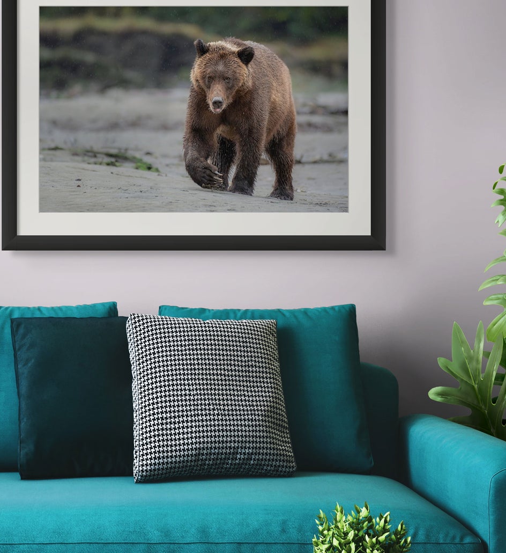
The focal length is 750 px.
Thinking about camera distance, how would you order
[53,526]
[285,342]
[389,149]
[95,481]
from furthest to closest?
[389,149] → [285,342] → [95,481] → [53,526]

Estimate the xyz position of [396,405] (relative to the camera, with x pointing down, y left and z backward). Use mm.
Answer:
(420, -465, -2448)

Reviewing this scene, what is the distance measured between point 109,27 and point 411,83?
1.10m

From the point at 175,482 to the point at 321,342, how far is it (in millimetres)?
669

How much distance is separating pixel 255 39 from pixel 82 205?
858mm

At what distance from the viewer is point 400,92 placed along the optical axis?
274cm

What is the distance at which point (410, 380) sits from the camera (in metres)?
2.72

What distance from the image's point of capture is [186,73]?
270 cm

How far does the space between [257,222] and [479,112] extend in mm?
892

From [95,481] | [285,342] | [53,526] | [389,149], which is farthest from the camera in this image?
[389,149]

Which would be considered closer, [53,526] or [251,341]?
[53,526]

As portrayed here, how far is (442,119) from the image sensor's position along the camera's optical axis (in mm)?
2743

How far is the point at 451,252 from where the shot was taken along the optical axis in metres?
2.73

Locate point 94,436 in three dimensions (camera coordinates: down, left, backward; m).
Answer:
(0.44, 0.43, -2.01)

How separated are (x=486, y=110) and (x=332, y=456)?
4.55 feet

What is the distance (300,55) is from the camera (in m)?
2.73

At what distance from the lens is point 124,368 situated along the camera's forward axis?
2.11m

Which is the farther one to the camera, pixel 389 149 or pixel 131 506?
pixel 389 149

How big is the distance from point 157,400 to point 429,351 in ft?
3.81

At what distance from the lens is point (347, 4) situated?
8.95ft

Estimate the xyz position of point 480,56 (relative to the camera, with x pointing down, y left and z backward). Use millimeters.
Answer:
(-784, -809, -2757)

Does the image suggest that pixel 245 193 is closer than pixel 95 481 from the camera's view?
No

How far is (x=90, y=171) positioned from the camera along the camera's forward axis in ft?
8.68
